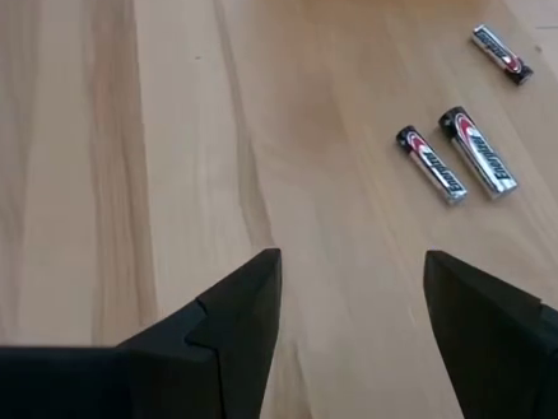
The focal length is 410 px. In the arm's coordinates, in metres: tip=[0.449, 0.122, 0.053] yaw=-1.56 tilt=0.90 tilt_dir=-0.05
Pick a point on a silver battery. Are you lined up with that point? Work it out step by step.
Silver battery: pixel (508, 61)
Spot straight below the gripper: (332, 314)
Error right in the picture ≈ 0.104 m
Error up in the picture ≈ 0.146 m
Picture right, in the arm's axes = (cos(yaw), sin(yaw)) = (cos(-1.56), sin(-1.56)) = (0.011, -1.000)
Picture up, in the arm's axes = (-sin(yaw), cos(yaw)) = (1.000, 0.011)
Move = error right × picture right + error up × picture up = 0.104 × (0.011, -1.000) + 0.146 × (1.000, 0.011) = (0.147, -0.102) m
Target = tip + move = (0.449, 0.122) + (0.147, -0.102) = (0.596, 0.020) m
Distance to move = √(0.147² + (-0.102)²) = 0.179 m
Lined up (within 0.02 m)? 0.179 ≥ 0.02, so no
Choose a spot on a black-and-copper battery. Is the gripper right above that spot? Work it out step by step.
Black-and-copper battery: pixel (412, 143)
Spot straight below the gripper: (332, 314)
Error right in the picture ≈ 0.038 m
Error up in the picture ≈ 0.080 m
Picture right, in the arm's axes = (cos(yaw), sin(yaw)) = (cos(-1.56), sin(-1.56)) = (0.011, -1.000)
Picture up, in the arm's axes = (-sin(yaw), cos(yaw)) = (1.000, 0.011)
Move = error right × picture right + error up × picture up = 0.038 × (0.011, -1.000) + 0.080 × (1.000, 0.011) = (0.080, -0.037) m
Target = tip + move = (0.449, 0.122) + (0.080, -0.037) = (0.529, 0.085) m
Distance to move = √(0.080² + (-0.037)²) = 0.088 m
Lined up (within 0.02 m)? 0.088 ≥ 0.02, so no
